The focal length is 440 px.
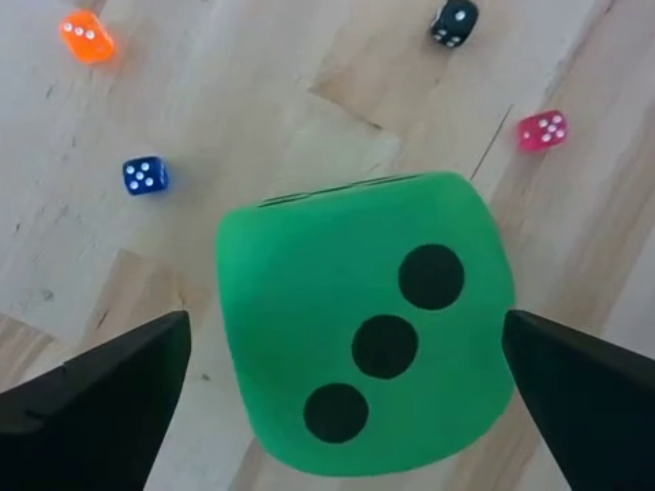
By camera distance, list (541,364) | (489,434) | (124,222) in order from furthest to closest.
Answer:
(489,434)
(124,222)
(541,364)

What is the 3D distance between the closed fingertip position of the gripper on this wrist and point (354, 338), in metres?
0.005

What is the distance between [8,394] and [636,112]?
237 mm

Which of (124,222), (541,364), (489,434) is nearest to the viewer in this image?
(541,364)

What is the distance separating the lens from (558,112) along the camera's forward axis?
0.18m

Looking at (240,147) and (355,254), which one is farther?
(240,147)

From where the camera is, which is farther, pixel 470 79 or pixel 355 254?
pixel 470 79

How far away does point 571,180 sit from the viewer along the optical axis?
195 mm

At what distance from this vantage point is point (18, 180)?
0.571ft

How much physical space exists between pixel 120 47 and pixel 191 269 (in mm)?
93

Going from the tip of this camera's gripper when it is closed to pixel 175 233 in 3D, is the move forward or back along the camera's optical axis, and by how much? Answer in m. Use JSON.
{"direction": "forward", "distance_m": 0.073}

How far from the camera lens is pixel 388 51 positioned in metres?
0.18

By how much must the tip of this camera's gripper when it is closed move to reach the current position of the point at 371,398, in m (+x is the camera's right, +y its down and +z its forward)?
(0.006, 0.020, 0.005)

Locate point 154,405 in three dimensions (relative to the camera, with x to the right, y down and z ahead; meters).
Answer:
(-0.034, 0.032, 0.086)

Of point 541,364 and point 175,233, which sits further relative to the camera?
point 175,233

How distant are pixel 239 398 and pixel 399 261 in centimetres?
11.9

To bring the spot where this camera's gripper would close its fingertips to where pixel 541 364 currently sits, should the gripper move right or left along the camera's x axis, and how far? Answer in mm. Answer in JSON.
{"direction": "right", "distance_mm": 39}

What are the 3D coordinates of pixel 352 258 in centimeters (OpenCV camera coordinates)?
(0.6, 0.3, 11.1)

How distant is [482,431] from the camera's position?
0.12 meters

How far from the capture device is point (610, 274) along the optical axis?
20.2cm

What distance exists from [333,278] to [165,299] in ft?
0.34

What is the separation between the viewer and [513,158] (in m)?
0.19

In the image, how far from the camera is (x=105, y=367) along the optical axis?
0.235 feet

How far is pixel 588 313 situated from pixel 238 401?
0.534ft

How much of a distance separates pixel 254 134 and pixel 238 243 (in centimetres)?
8.0

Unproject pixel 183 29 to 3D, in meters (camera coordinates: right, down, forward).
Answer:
(-0.057, -0.086, 0.173)

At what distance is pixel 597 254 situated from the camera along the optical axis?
0.20m
